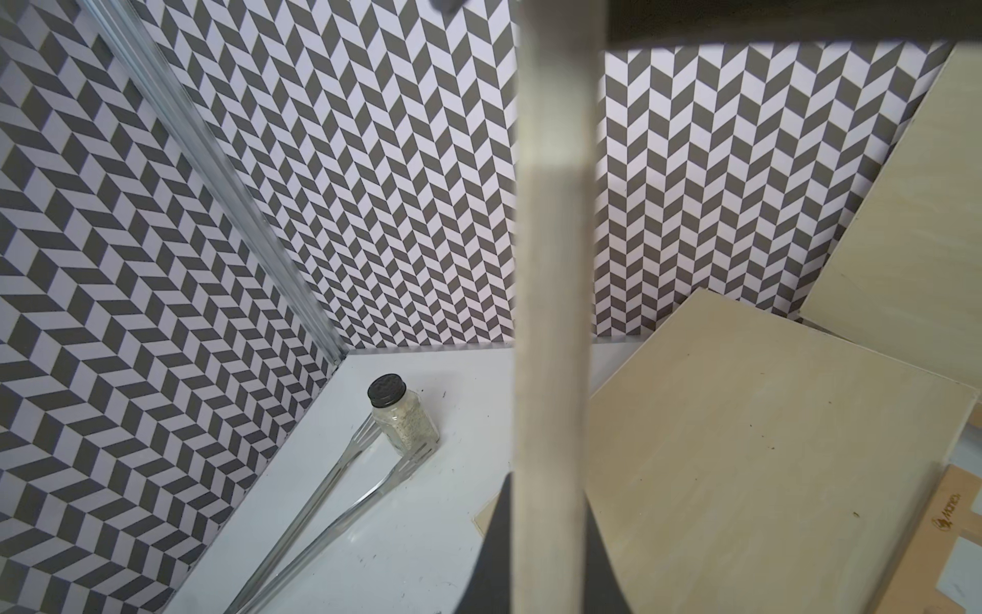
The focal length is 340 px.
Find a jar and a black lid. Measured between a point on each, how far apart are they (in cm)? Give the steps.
Jar: at (400, 416), depth ≈ 43.6 cm
Black lid: at (386, 389), depth ≈ 43.5 cm
Gap across the image ≈ 3.7 cm
Depth gap = 43.6 - 43.5 = 0.1 cm
Total distance = √(gap across the image² + depth gap²) = √(3.7² + 0.1²) = 3.7 cm
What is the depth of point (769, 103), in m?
0.386
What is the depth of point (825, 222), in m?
0.445
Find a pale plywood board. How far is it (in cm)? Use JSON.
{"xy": [809, 406], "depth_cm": 32.5}
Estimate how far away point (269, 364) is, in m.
0.600
